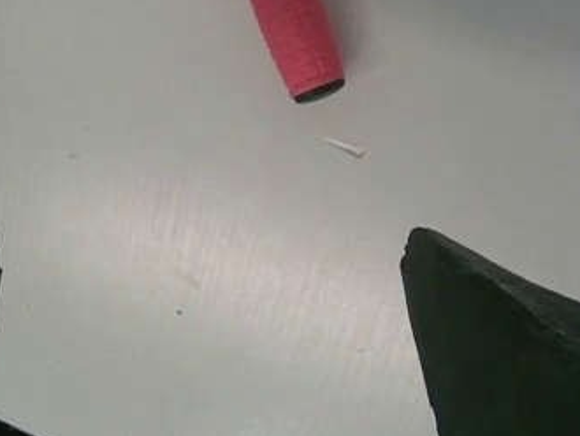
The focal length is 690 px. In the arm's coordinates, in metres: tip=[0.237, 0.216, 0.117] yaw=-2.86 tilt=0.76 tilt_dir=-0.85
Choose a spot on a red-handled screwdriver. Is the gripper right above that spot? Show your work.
Red-handled screwdriver: pixel (287, 14)
Spot straight below the gripper: (312, 147)
Gap right in the image: about -0.006 m
Gap up in the image: about 0.048 m
Image right, in the arm's axes = (cos(yaw), sin(yaw)) = (cos(-2.86), sin(-2.86)) = (-0.961, -0.278)
Image up, in the arm's axes = (-sin(yaw), cos(yaw)) = (0.278, -0.961)
Move = gap right * image right + gap up * image up = -0.006 * (-0.961, -0.278) + 0.048 * (0.278, -0.961) = (0.019, -0.044) m
New position = tip + move = (0.237, 0.216) + (0.019, -0.044) = (0.256, 0.172) m
Distance to move = sqrt(0.019^2 + (-0.044)^2) = 0.048 m
Lined up (within 0.02 m)? 0.048 >= 0.02, so no
